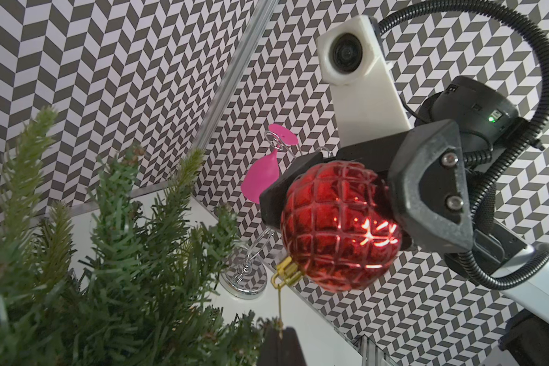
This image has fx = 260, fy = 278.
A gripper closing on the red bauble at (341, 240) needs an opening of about 5 centimetres.
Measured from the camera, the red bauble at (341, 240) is 11 centimetres away.
